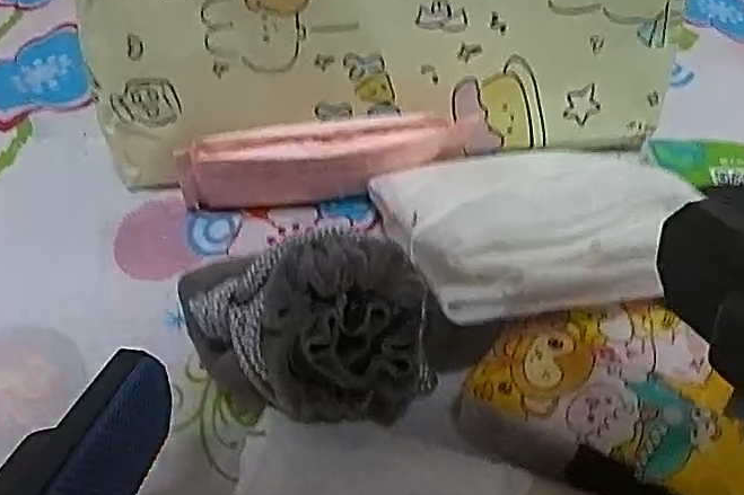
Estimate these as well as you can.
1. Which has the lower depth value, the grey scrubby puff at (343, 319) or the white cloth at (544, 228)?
grey scrubby puff
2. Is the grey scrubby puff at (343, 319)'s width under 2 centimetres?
No.
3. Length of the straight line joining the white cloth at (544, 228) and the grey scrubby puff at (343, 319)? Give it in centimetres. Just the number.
4.9
